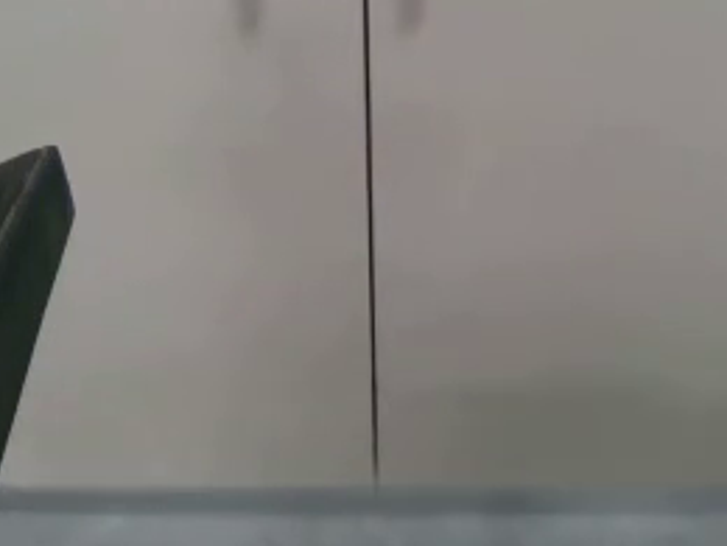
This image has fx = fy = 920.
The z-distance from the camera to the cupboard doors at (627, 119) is 18.9 inches.
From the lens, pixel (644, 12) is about 17.2 inches away.
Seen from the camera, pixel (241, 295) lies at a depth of 22.7 inches.
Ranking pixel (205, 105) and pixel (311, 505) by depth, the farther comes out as pixel (311, 505).
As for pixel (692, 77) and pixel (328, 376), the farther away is pixel (328, 376).
